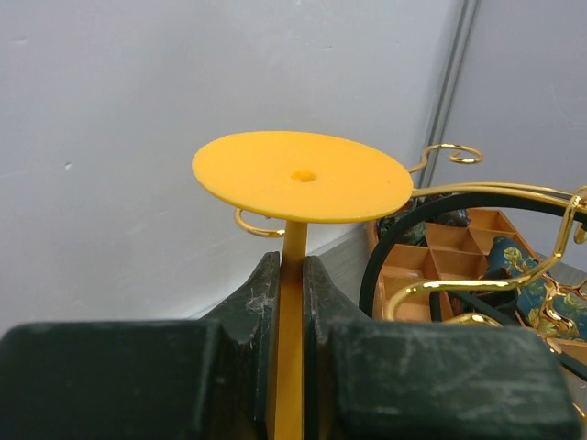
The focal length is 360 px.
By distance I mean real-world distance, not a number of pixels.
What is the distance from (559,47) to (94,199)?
0.744 m

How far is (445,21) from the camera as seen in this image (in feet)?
2.185

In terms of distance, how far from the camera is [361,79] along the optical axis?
56.3cm

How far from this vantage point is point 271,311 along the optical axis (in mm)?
92

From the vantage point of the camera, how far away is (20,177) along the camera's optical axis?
0.978ft

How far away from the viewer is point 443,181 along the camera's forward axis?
822 mm

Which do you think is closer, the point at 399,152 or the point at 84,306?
the point at 84,306

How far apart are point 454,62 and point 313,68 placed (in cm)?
38.6

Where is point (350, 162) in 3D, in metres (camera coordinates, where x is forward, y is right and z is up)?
(0.133, 0.021, 0.022)

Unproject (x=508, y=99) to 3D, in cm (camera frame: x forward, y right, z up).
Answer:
(67.7, 41.0, 23.3)

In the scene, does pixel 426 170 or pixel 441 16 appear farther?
pixel 426 170

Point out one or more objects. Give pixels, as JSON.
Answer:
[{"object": "gold curl", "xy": [249, 227]}]

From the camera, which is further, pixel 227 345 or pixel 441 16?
pixel 441 16

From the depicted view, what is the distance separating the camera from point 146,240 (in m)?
0.406

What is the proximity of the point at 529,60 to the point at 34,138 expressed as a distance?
755mm

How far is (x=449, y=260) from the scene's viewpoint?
573mm

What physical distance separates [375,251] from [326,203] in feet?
0.659

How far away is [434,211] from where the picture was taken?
0.788ft
